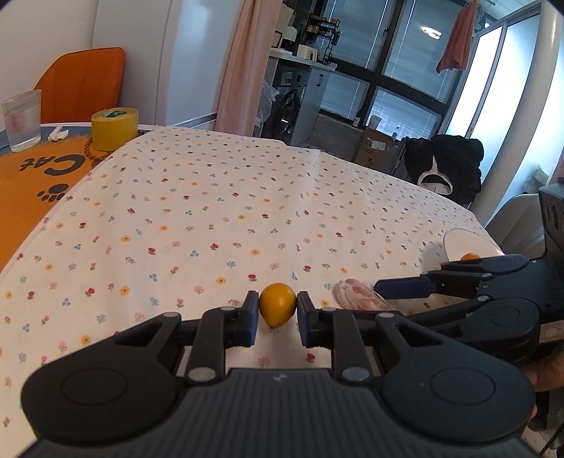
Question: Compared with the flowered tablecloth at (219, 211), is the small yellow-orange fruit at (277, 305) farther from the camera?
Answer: no

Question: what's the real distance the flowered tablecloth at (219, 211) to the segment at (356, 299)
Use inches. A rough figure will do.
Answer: 6 inches

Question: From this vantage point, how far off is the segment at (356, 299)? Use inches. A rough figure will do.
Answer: 7 inches

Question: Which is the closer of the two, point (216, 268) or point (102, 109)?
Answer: point (216, 268)

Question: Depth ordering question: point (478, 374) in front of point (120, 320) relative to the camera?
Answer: yes

